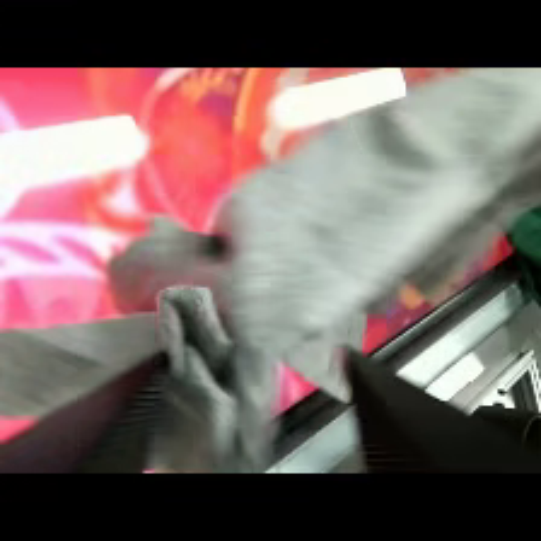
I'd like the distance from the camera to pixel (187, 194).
Depth: 0.505 meters.
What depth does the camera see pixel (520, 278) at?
Maybe 0.837 meters.
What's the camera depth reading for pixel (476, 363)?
The camera is 0.749 meters from pixel (476, 363).
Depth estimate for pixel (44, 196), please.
Maybe 0.429 meters.
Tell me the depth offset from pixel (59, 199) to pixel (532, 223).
It's 0.394 meters deeper.
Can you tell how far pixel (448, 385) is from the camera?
Close to 0.709 meters.
